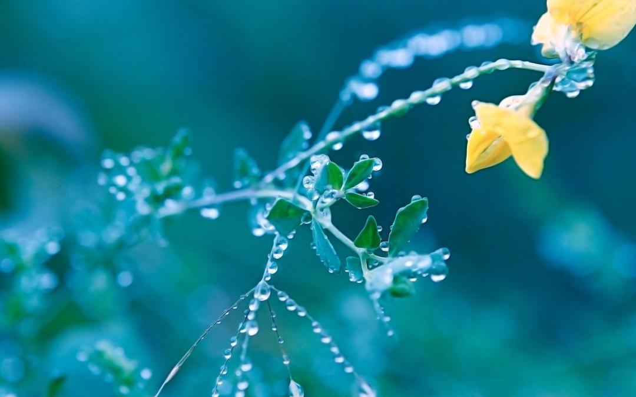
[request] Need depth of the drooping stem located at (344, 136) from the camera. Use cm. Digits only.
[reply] 16.7
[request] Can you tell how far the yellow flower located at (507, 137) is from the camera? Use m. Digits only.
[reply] 0.136
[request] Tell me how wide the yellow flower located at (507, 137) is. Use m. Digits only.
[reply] 0.011
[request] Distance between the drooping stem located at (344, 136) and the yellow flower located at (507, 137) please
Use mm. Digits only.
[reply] 39
